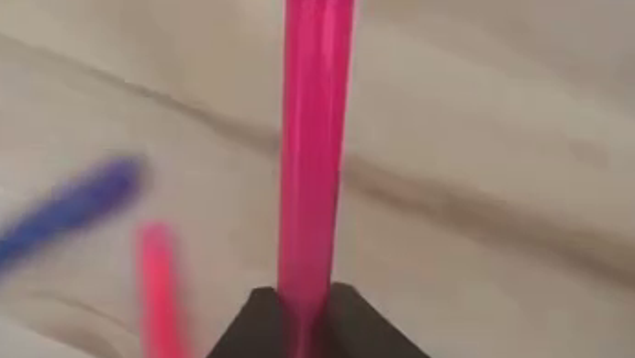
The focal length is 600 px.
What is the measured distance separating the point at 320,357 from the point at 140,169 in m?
0.12

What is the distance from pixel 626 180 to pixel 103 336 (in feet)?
0.58

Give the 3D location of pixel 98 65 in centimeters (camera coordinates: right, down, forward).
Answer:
(-7.5, -3.9, 19.5)

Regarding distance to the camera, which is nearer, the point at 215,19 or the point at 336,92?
the point at 336,92

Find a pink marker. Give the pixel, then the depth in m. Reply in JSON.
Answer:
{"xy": [318, 96], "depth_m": 0.088}

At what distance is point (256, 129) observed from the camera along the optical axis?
19.6cm

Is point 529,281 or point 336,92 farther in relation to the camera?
point 529,281

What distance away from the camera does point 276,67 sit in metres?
0.20

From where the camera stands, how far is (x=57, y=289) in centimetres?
19.3

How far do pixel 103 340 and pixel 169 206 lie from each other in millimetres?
52

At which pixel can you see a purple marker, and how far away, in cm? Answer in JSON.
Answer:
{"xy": [30, 230], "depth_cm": 19.3}

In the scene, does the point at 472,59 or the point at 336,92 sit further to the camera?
the point at 472,59

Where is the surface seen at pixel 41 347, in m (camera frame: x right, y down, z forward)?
(-0.096, 0.059, 0.193)

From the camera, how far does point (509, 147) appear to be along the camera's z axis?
19.9 centimetres

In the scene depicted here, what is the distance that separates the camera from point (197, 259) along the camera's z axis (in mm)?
194

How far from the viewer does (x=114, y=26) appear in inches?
7.70

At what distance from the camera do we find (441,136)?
7.80 inches

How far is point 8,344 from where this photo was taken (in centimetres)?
19.3

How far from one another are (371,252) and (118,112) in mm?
96
